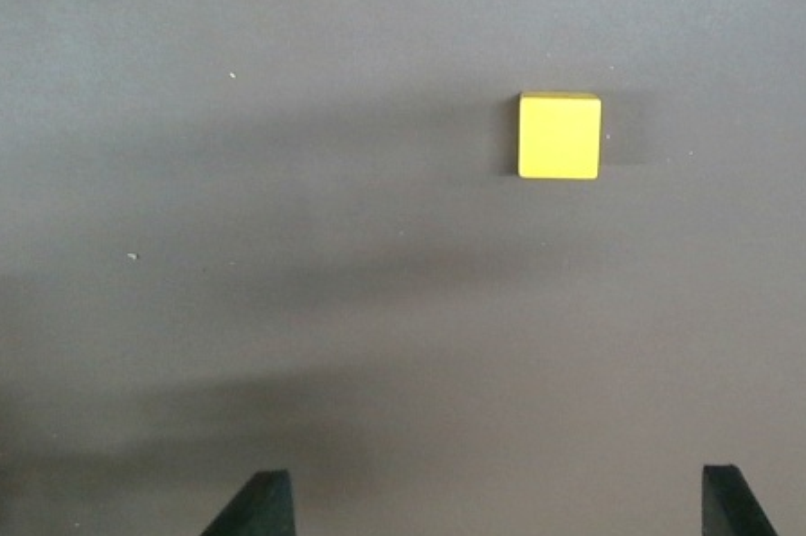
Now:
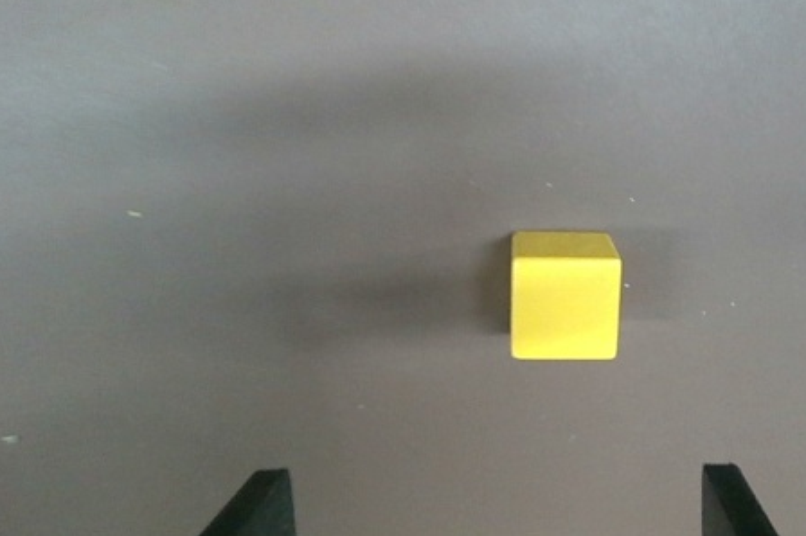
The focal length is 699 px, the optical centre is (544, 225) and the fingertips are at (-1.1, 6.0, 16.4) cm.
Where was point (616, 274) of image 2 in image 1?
[596, 111]
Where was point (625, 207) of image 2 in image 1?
[606, 73]
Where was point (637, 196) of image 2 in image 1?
[617, 65]
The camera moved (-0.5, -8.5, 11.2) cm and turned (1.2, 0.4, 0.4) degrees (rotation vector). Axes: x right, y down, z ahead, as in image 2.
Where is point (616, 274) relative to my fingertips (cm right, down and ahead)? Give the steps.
Same point in image 1: (596, 111)
Lens distortion: small
With the camera's turn undone = (596, 111) rotated by (-1.2, -0.4, -0.4) degrees = (590, 126)
Parallax in y = 126 - 274 = -148 px
Pixels from centre = 126 - 225 = -99 px
Depth = (focal length · move down - pixels from centre · move ahead) / parallax = (699 · (-8.5) - (-99) · 11.2) / (-148) = (-5941.5 - (-1108.8)) / (-148) = -4832.7 / (-148) = 32.7 cm
Right of the camera = (x - centre x) · depth / focal length = (616 - 544) · 32.7 / 699 = 3.4 cm
Down from the camera = (y - centre y) · depth / focal length = (274 - 225) · 32.7 / 699 = 2.3 cm
From the fingertips = (right, down, depth) - fingertips = (3.4, 2.3, 32.7) - (-1.1, 6.0, 16.4) = (4.5, -3.7, 16.3) cm
Between the fingers? no
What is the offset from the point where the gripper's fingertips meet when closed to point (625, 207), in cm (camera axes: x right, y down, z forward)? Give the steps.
Same point in image 1: (606, 73)
Lens distortion: small
With the camera's turn undone = (606, 73) rotated by (-1.2, -0.4, -0.4) degrees = (600, 88)
Parallax in y = 88 - 207 = -119 px
Pixels from centre = 88 - 225 = -137 px
Depth = (focal length · move down - pixels from centre · move ahead) / parallax = (699 · (-8.5) - (-137) · 11.2) / (-119) = (-5941.5 - (-1534.4)) / (-119) = -4407.1 / (-119) = 37.0 cm
Right of the camera = (x - centre x) · depth / focal length = (625 - 544) · 37.0 / 699 = 4.3 cm
Down from the camera = (y - centre y) · depth / focal length = (207 - 225) · 37.0 / 699 = -1.0 cm
From the fingertips = (right, down, depth) - fingertips = (4.3, -1.0, 37.0) - (-1.1, 6.0, 16.4) = (5.4, -7.0, 20.6) cm
Between the fingers? no
